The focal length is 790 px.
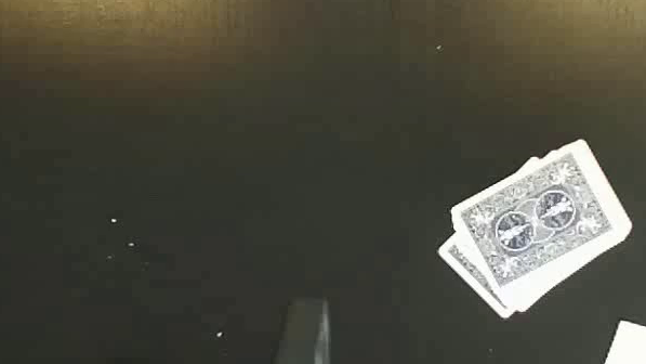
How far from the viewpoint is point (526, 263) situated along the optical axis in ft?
1.607

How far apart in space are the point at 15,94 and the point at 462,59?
12.27 inches

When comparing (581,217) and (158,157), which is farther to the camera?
(158,157)

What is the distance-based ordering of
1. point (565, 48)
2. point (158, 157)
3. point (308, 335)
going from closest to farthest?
point (308, 335) → point (565, 48) → point (158, 157)

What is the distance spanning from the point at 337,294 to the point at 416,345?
0.062 meters

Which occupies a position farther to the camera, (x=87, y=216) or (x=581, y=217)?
(x=87, y=216)

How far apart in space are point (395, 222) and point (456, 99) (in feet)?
0.288

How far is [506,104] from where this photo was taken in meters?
0.488

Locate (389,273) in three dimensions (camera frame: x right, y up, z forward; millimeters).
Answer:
(44, -60, 515)

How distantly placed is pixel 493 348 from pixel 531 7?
0.706 ft

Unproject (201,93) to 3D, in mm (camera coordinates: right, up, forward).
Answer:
(-79, 58, 542)

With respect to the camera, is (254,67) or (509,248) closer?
(509,248)

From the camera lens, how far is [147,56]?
0.551 meters

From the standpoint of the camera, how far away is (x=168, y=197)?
0.554 meters

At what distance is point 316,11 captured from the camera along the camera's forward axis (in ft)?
1.695

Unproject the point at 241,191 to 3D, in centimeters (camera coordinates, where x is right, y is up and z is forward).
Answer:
(-5.3, -0.7, 53.9)

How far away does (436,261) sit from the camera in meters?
0.506

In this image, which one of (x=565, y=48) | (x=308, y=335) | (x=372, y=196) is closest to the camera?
(x=308, y=335)

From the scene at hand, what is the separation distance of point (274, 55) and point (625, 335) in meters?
0.287

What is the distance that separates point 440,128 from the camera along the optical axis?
0.500 m

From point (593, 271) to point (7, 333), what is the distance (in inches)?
16.47

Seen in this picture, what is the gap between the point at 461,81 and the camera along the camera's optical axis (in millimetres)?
494

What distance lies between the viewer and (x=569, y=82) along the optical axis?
476mm
